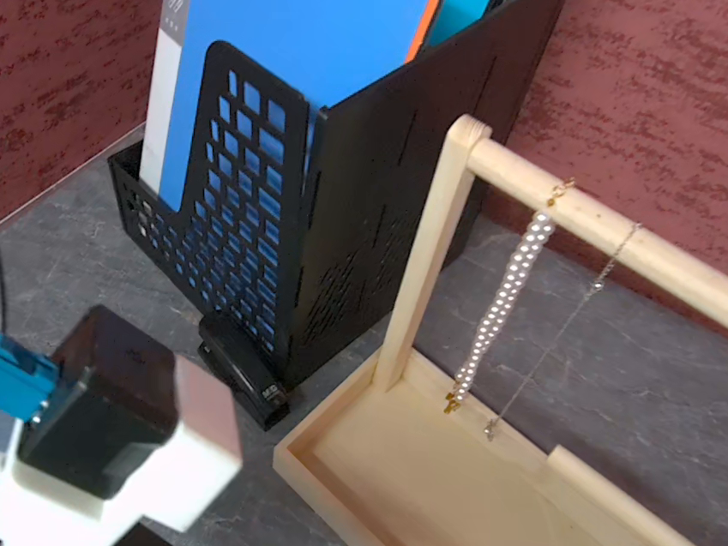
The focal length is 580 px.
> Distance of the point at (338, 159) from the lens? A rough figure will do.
In camera coordinates, the point at (338, 159) has a depth of 33 cm.
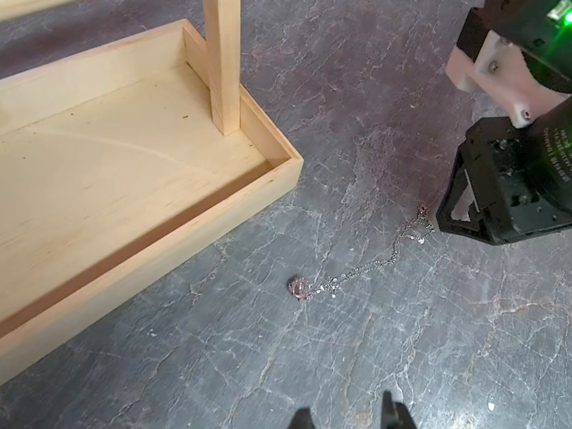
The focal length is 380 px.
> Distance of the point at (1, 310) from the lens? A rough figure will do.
In camera coordinates, the point at (1, 310) has a depth of 25 cm.
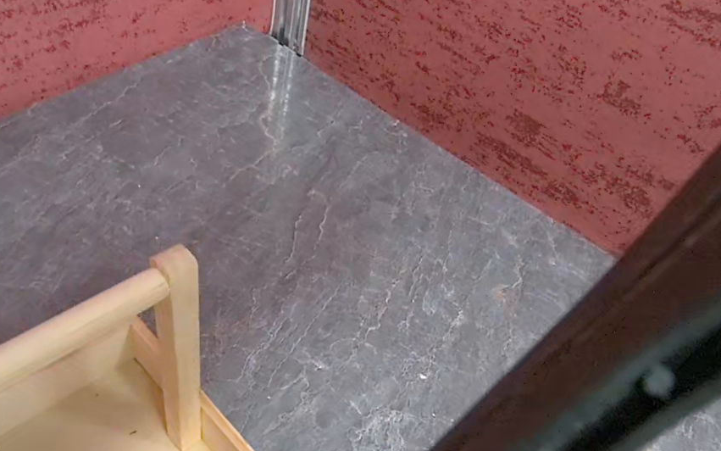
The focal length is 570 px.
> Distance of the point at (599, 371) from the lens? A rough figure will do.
In camera coordinates, the point at (599, 371) has a depth of 6 cm.
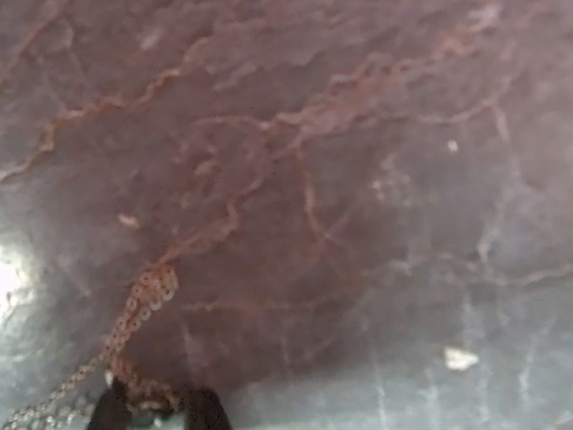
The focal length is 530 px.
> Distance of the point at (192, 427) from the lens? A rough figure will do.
In camera coordinates, the point at (192, 427) has a depth of 9 cm.
